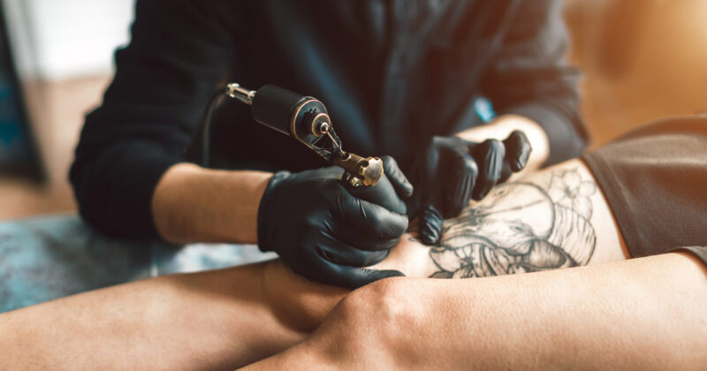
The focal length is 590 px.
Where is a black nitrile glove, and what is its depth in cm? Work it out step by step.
Position in the image: (334, 223)
Opposite edges: (258, 223), (406, 223)
Apparent size = 406 - 258 = 148 px
True size ≈ 10.5 cm
Depth = focal length · true size / apparent size = 590 · 10.5 / 148 = 41.9 cm
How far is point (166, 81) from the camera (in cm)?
58.8
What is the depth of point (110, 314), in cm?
44.2
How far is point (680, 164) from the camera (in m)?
0.438
